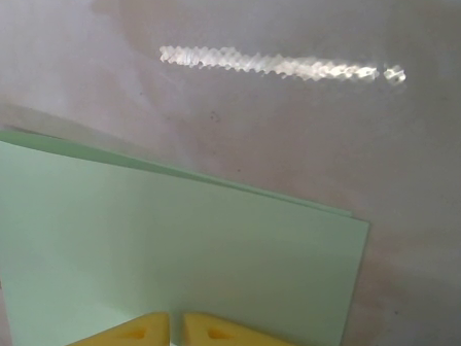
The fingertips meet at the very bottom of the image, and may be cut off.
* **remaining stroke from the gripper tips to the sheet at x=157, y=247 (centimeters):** 0.5
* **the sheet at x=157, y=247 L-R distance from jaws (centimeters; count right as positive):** -0.5
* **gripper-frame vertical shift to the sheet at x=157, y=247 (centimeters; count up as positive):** 2.0
